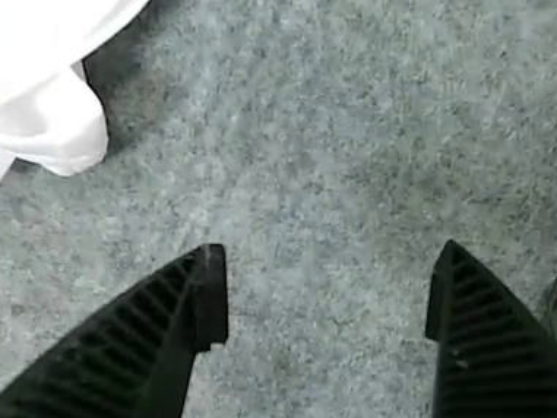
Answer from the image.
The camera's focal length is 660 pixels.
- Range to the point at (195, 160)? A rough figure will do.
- ~18 cm.
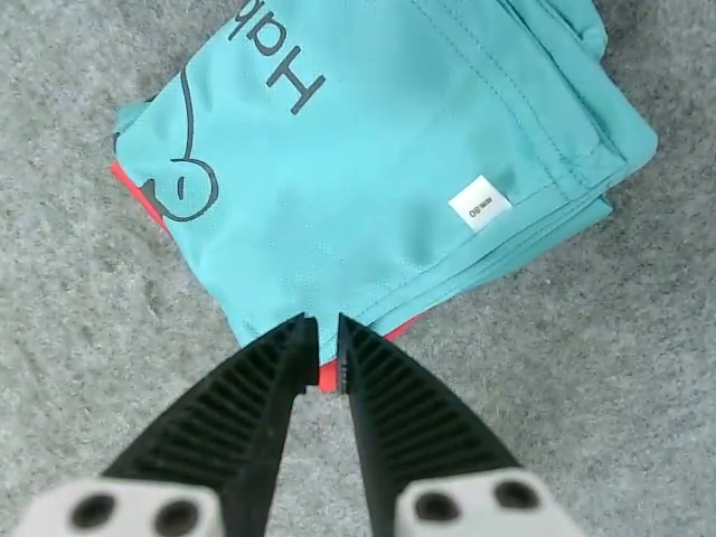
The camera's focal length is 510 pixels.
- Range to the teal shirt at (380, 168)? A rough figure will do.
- ~19 cm.
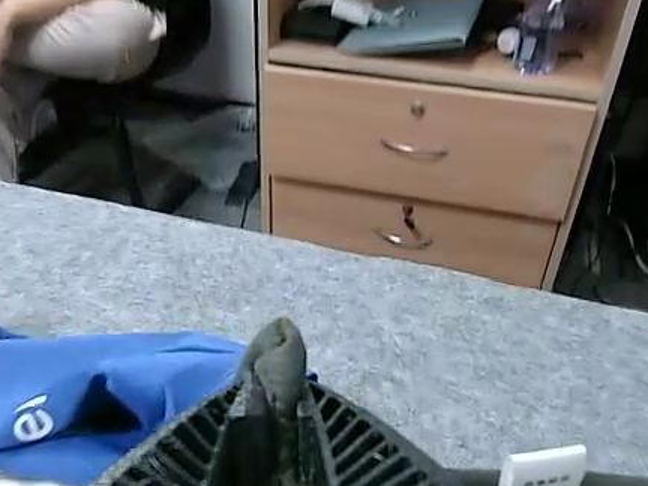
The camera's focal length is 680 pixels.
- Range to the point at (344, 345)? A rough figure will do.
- ~38 cm.
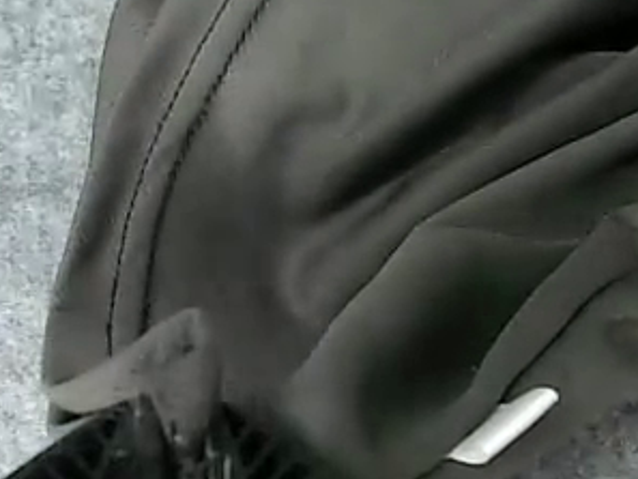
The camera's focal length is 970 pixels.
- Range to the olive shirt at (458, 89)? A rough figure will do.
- ~19 cm.
